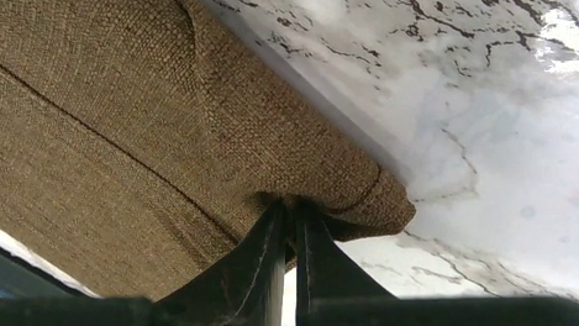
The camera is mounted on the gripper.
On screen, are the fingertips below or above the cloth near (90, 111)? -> below
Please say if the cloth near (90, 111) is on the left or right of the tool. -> left
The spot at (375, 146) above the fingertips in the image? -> yes
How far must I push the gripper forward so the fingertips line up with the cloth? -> roughly 2.2 cm
